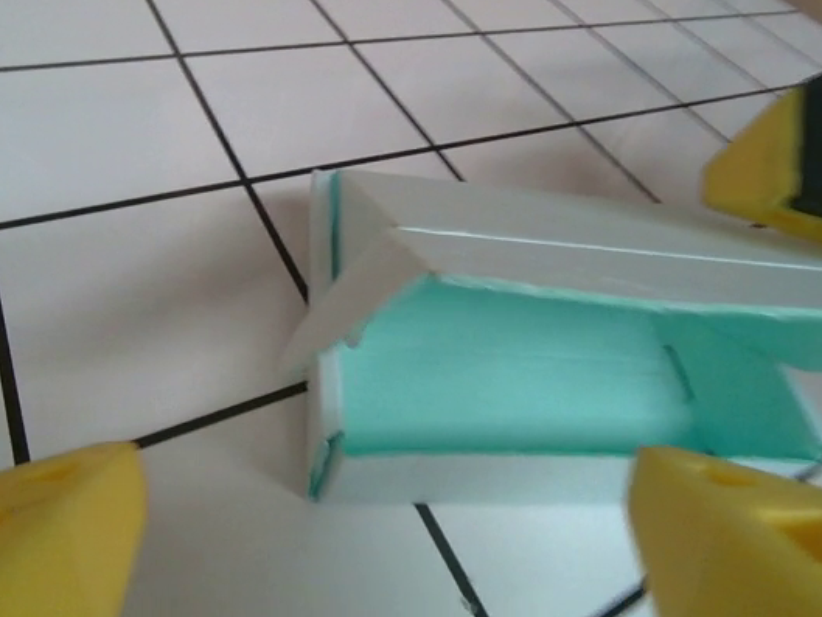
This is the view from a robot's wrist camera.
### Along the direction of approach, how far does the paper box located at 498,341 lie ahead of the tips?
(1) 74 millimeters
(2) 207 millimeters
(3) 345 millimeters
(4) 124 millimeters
(4)

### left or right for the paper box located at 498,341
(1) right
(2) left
(1)

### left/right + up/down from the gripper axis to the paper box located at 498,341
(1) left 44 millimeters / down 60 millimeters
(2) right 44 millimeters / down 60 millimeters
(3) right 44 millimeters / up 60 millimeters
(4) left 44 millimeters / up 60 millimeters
(2)

